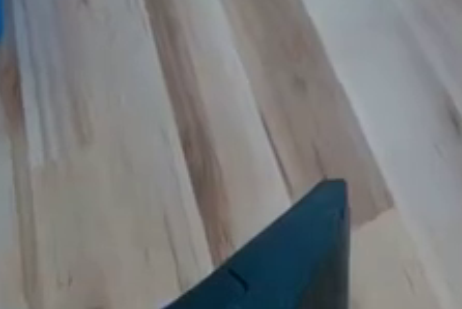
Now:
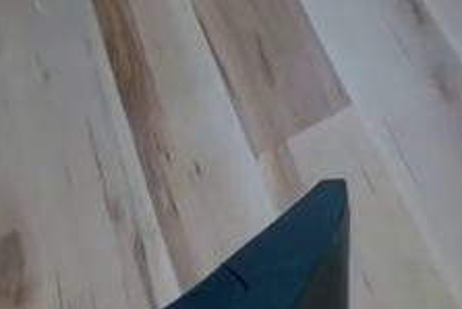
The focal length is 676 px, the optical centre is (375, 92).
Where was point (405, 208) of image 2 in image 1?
[440, 307]
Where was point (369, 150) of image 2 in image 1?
[410, 251]
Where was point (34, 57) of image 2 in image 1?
[118, 148]
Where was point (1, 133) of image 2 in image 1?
[89, 217]
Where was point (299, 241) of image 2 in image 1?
on the gripper
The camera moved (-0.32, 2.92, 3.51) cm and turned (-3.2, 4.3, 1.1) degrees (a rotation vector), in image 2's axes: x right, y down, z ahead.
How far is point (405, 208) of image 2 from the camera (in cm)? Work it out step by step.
In image 1: (440, 307)
Lens distortion: small
Without the rotation = (440, 307) rotated by (3.2, -4.3, -1.1) degrees = (392, 264)
Parallax in y = 264 - 208 = 56 px
Pixels from centre = 264 - 92 = 172 px
Depth = (focal length * move down - pixels from centre * move ahead) / parallax = (676 * 2.92 - 172 * 3.51) / 56 = (1973.92 - 603.72) / 56 = 1370.2 / 56 = 24.5 cm
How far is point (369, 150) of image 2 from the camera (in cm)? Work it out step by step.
In image 1: (410, 251)
Lens distortion: small
Without the rotation = (410, 251) rotated by (3.2, -4.3, -1.1) degrees = (362, 211)
Parallax in y = 211 - 150 = 61 px
Pixels from centre = 211 - 92 = 119 px
Depth = (focal length * move down - pixels from centre * move ahead) / parallax = (676 * 2.92 - 119 * 3.51) / 61 = (1973.92 - 417.69) / 61 = 1556.23 / 61 = 25.5 cm
